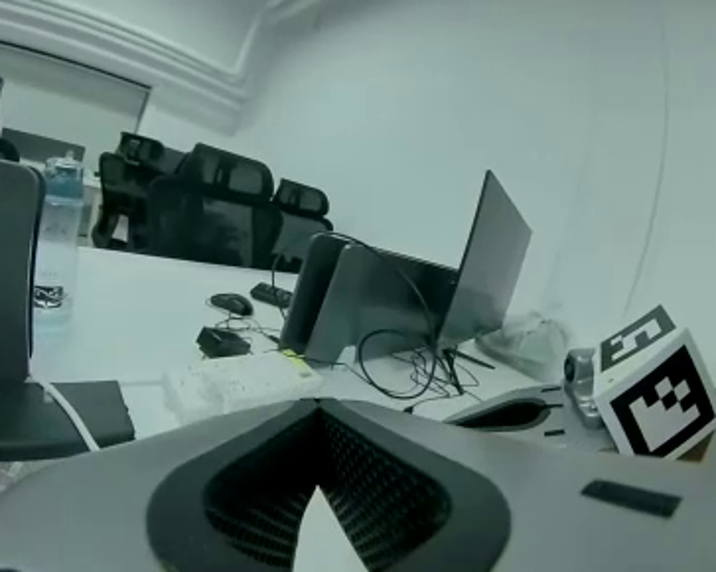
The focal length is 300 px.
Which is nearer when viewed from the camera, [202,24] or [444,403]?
[444,403]

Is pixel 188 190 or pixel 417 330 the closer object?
pixel 417 330

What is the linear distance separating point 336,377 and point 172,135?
3.177 meters

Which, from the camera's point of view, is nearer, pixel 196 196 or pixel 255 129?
pixel 196 196

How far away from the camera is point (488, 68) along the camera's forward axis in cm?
131.2

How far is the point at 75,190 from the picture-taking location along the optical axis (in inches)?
11.73

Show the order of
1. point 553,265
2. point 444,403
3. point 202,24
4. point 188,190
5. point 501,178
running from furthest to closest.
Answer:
point 202,24 → point 501,178 → point 553,265 → point 188,190 → point 444,403

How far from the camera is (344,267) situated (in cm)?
48.7

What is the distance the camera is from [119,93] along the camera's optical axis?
2.001 meters

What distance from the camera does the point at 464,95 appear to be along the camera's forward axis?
4.595 feet

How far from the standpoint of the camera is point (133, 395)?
0.311 metres

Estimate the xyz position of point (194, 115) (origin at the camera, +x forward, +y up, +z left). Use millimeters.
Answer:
(2539, 1807, 1704)

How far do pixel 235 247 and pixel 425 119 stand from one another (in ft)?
4.188

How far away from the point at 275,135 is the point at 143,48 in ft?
4.777

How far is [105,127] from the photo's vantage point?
6.711 feet

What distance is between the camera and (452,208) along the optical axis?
4.759 ft

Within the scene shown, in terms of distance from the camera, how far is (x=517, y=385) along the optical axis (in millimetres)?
869

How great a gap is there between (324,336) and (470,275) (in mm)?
315

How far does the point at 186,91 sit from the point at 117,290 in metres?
3.023

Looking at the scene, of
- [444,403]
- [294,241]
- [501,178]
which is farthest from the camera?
[294,241]

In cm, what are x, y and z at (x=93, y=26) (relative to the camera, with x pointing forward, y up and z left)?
(127.6, 207.1, 206.4)

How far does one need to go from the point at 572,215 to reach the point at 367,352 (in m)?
1.062

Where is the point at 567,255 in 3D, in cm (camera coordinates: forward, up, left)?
(111.6, 10.6, -85.4)
